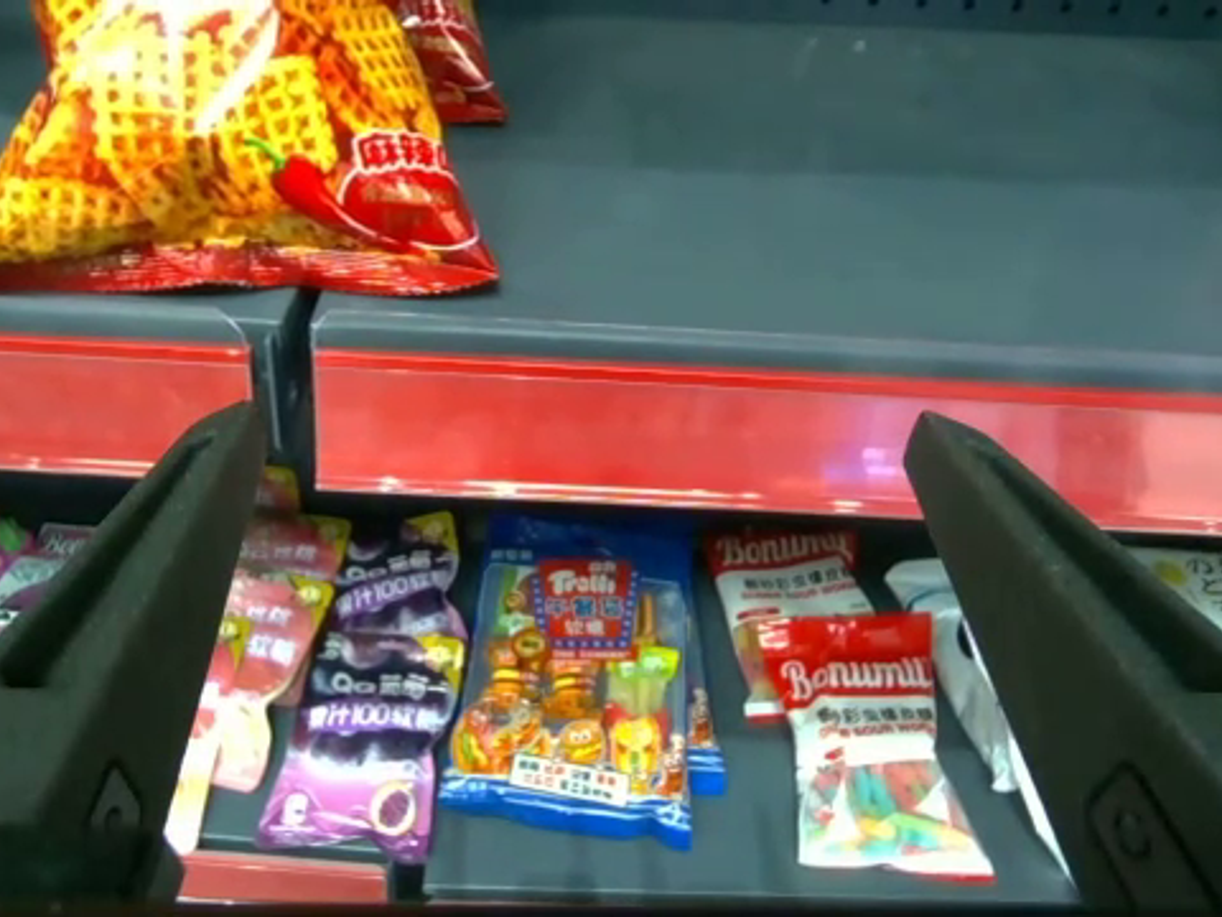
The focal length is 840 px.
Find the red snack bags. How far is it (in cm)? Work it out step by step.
Pixel: (225, 154)
Endpoints: (3, 147), (444, 147)
Apparent span = 444 - 3 = 441 px
True span ≈ 10.6 cm
Distance = focal length * true span / apparent span = 840 * 10.6 / 441 = 20.2 cm
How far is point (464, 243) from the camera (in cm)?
21.6
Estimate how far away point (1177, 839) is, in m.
0.071
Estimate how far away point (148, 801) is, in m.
0.083
